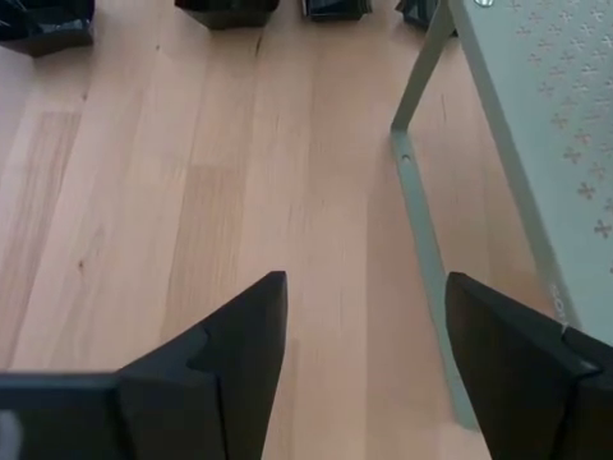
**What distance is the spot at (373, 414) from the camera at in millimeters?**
271

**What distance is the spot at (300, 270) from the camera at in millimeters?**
303

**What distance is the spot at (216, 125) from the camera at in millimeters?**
344

